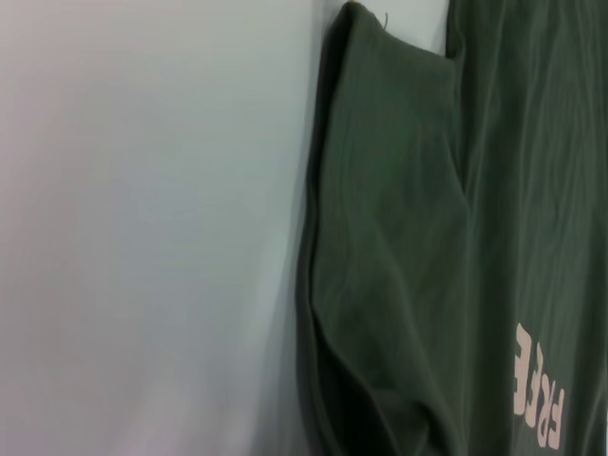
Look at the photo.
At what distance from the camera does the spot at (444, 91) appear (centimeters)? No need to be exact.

26 centimeters

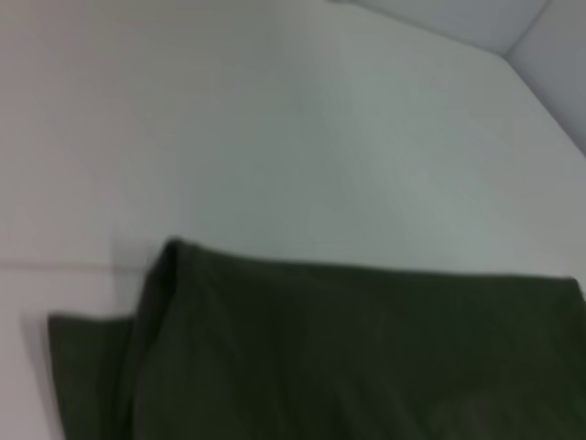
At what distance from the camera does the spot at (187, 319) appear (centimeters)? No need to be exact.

34 centimeters

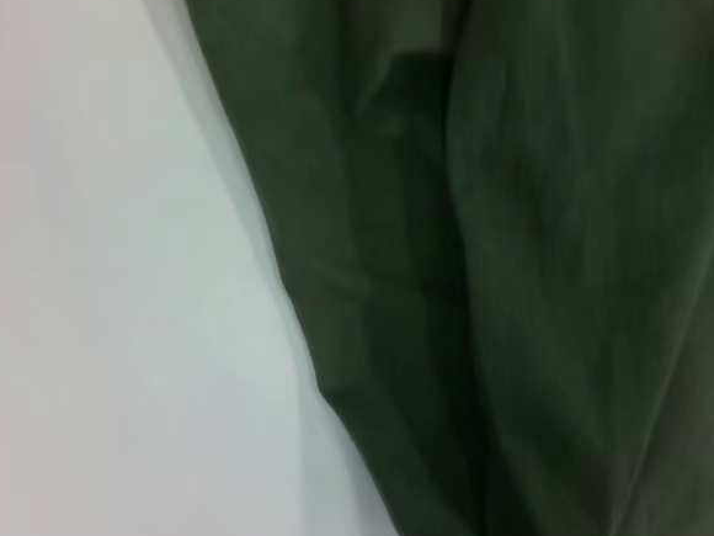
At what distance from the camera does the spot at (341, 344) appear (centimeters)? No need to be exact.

18 centimeters

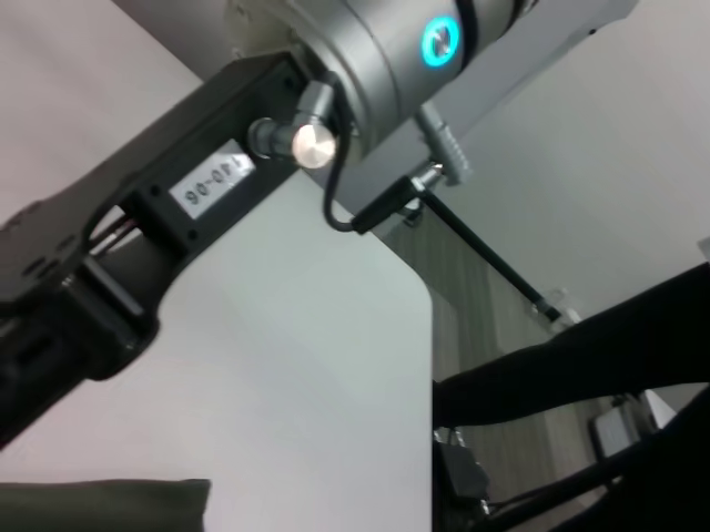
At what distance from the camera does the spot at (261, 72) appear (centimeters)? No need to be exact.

16 centimeters

